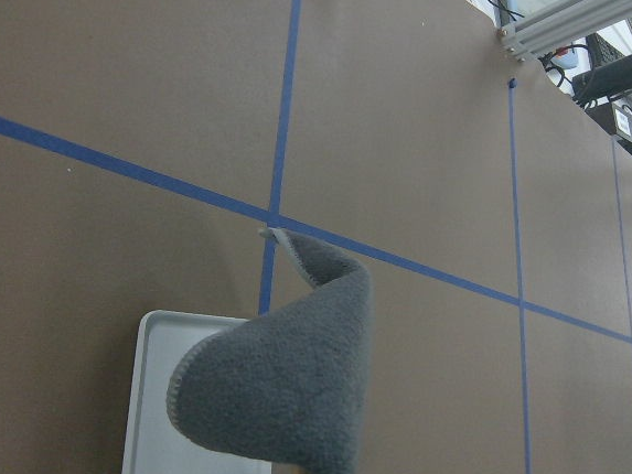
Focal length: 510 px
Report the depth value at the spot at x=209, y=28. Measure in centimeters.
Its depth is about 40.7 cm.
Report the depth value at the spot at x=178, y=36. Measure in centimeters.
Its depth is about 38.5 cm.
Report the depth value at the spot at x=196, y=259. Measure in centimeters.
Its depth is about 36.5 cm.
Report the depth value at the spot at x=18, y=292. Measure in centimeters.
Its depth is about 28.6 cm.
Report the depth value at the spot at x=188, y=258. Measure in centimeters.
Its depth is about 36.0 cm.
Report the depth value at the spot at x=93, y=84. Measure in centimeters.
Its depth is about 33.5 cm.
